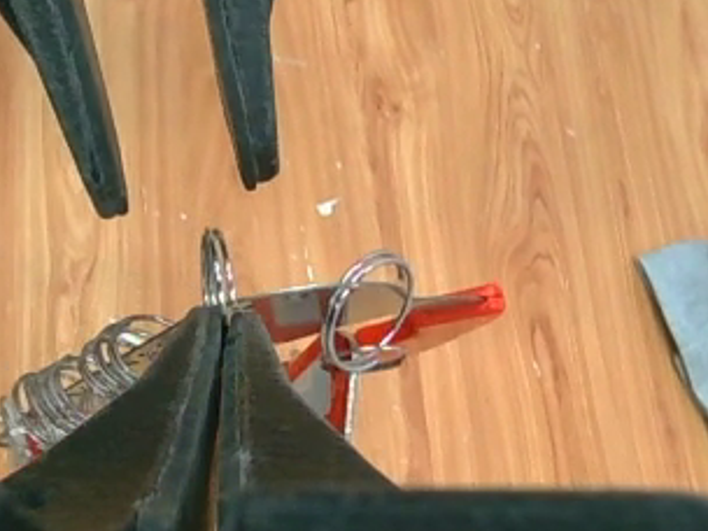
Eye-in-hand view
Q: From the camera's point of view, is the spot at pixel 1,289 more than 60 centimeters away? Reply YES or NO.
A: NO.
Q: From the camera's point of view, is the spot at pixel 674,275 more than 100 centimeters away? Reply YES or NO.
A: NO.
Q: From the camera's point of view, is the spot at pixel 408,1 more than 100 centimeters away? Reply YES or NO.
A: NO.
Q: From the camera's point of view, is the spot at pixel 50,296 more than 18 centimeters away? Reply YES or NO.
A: YES.
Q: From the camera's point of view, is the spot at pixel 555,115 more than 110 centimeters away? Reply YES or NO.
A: NO.
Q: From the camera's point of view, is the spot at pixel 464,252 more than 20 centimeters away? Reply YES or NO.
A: YES.
